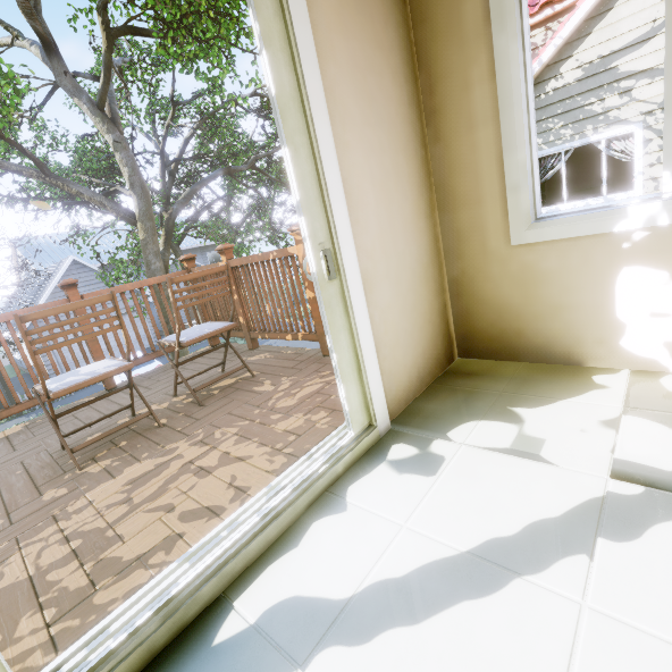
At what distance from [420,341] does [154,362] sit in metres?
17.5

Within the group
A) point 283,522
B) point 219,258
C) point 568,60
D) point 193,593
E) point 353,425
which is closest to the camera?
point 193,593

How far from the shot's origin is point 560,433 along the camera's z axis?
4.99ft

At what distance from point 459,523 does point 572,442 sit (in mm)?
620

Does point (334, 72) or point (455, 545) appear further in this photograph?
point (334, 72)

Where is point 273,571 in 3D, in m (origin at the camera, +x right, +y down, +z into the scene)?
(-0.20, 0.76, 1.17)

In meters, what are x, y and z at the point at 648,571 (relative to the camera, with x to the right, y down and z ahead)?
(0.79, 0.60, 0.94)

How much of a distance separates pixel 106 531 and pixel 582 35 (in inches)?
425

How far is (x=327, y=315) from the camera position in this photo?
150cm

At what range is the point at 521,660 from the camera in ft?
2.69

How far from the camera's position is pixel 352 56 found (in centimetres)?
159

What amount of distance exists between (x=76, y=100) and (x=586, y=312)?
34.2 ft

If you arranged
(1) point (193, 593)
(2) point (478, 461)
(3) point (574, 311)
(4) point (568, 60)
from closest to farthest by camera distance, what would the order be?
1. (1) point (193, 593)
2. (2) point (478, 461)
3. (3) point (574, 311)
4. (4) point (568, 60)

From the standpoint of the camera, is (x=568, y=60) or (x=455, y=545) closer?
(x=455, y=545)

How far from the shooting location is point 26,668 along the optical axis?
1034mm

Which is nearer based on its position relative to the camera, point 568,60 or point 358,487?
point 358,487

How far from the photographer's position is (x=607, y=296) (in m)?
1.82

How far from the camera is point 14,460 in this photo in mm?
2433

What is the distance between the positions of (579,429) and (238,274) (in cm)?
301

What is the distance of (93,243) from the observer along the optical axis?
29.0 meters

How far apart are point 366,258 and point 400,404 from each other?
795 mm

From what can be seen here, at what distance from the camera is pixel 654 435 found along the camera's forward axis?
1395 mm

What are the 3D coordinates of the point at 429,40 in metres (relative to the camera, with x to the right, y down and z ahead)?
(0.50, -1.57, 1.92)
